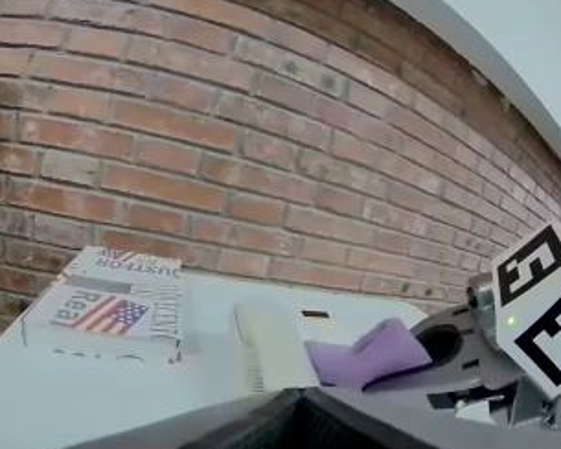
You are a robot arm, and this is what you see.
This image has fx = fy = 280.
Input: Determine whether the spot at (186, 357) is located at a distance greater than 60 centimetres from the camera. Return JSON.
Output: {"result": false}
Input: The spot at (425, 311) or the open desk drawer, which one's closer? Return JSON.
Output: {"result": null}
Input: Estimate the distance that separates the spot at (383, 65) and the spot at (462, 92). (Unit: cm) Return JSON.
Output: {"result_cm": 28.0}
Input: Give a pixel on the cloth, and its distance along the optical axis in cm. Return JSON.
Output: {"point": [357, 356], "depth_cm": 20.4}
